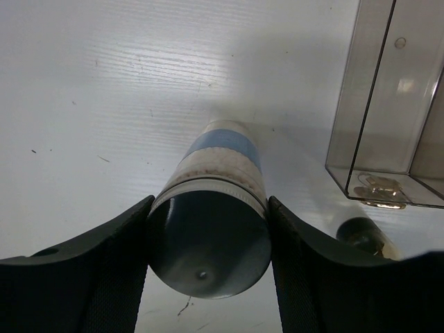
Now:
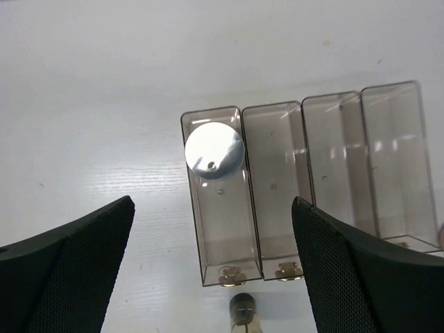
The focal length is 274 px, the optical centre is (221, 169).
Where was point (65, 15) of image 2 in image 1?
out of view
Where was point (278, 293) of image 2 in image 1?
[416, 232]
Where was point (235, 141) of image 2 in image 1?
out of view
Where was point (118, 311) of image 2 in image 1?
hidden
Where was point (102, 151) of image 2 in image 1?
out of view
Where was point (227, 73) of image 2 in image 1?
out of view
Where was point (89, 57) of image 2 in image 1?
out of view
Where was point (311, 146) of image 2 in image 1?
out of view
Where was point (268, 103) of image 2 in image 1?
out of view
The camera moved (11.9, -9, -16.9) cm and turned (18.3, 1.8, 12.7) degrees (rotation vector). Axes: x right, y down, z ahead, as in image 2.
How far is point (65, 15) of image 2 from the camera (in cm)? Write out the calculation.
Same point in image 1: out of view, so can't triangulate
Depth by eye ≈ 40.6 cm
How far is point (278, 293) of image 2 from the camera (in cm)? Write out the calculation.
Same point in image 1: (416, 232)
Lens distortion: small
Without the rotation = (416, 232) rotated by (-18.3, -1.8, -12.7) degrees = (443, 281)
Parallax in x = 443 - 278 = 165 px
Pixels from centre = 443 - 221 = 222 px
Depth = (focal length * move right - pixels from centre * move ahead) / parallax = (274 * 11.9 - 222 * (-16.9)) / 165 = (3260.6 - (-3751.8)) / 165 = 7012.4 / 165 = 42.5 cm
